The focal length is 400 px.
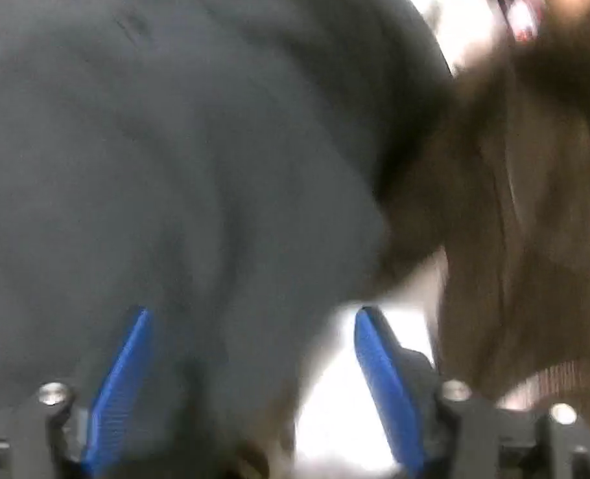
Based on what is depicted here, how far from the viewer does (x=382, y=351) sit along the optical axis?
4.01 inches

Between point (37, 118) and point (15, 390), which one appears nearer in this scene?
point (15, 390)

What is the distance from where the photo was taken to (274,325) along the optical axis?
17.9cm

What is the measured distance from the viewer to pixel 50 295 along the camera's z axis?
13.7 centimetres

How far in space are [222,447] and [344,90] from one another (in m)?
0.217

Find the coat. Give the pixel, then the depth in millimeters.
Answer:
[41, 118], 162 millimeters

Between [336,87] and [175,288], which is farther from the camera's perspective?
[336,87]

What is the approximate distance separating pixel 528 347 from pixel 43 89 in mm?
322

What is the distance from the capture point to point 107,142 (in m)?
0.171

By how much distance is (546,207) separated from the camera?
237 millimetres

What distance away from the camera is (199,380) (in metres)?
0.154

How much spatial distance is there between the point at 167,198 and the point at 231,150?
0.043 meters

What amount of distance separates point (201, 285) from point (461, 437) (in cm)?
12.3

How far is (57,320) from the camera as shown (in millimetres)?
135

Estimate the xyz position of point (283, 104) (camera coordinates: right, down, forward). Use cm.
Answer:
(-0.6, -7.7, 21.6)

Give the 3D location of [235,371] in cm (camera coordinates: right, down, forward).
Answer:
(-2.5, 5.8, 16.4)

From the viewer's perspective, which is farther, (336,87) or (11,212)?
(336,87)

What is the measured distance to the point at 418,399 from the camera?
0.275 feet
